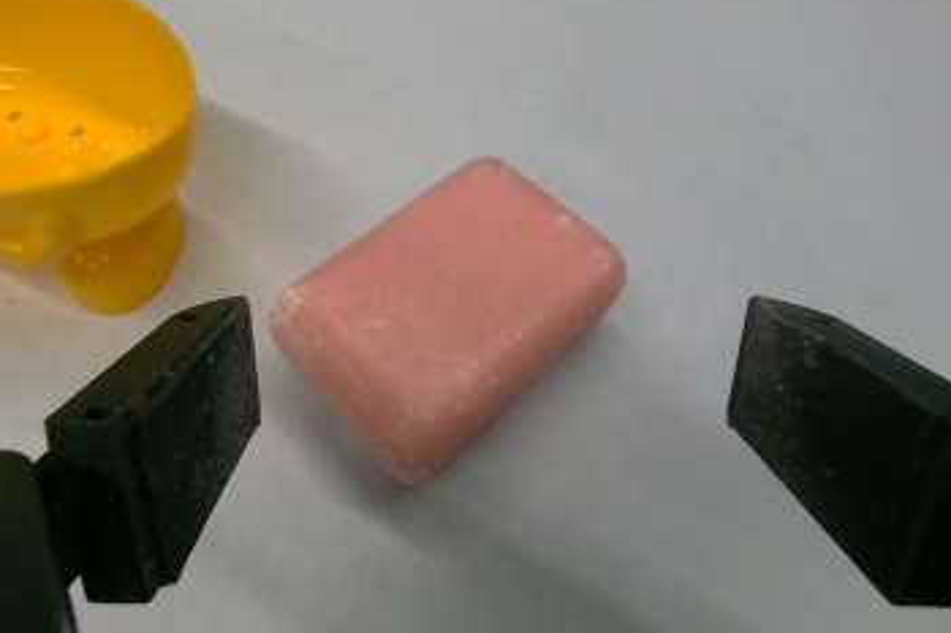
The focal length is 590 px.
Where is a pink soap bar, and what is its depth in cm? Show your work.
Location: (455, 313)
Edge pixels: (333, 407), (555, 199)
Size in the image = sqrt((555 - 333)**2 + (407 - 199)**2) = 304 px
Actual size ~ 7.5 cm
Depth = focal length * actual size / size in the image = 590 * 7.5 / 304 = 14.6 cm
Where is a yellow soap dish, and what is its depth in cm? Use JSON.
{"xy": [17, 120], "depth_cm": 16.4}
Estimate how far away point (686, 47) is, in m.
0.226
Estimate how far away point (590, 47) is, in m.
0.224
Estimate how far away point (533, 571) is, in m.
0.134
